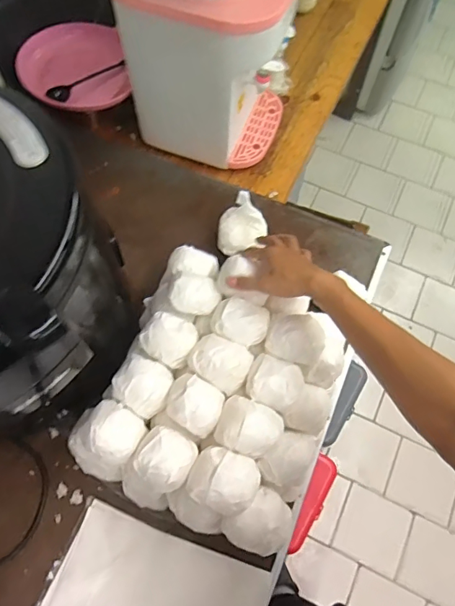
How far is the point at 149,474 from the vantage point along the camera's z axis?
592mm

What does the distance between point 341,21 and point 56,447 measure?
4.092 ft

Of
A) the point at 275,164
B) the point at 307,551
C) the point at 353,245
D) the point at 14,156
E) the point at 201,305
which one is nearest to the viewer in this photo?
the point at 14,156

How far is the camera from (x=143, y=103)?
91.9 cm

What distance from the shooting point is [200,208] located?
0.879 m

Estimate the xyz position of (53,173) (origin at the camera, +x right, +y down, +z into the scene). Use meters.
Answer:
(-0.187, -0.138, 0.494)

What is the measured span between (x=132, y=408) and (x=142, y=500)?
0.464 feet

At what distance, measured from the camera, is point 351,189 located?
2.021 metres

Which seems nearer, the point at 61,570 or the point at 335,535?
the point at 61,570

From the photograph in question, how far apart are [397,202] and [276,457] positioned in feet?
5.463

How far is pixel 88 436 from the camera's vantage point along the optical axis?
59.8 centimetres

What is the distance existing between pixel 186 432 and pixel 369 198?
65.59 inches

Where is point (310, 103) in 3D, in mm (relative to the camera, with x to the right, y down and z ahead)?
(199, -479, 1108)

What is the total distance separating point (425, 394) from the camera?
1.532 feet

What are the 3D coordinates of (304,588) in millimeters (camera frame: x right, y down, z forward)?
(233, 863, 1391)

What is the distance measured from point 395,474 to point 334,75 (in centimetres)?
117.4

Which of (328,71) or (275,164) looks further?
(328,71)

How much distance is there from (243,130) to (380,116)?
1503mm

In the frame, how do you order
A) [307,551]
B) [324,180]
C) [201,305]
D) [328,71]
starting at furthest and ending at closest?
[324,180] → [307,551] → [328,71] → [201,305]

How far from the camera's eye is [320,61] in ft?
3.891

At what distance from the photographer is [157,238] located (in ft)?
2.837

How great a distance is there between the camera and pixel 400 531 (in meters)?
1.434

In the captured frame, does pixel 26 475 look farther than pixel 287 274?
Yes
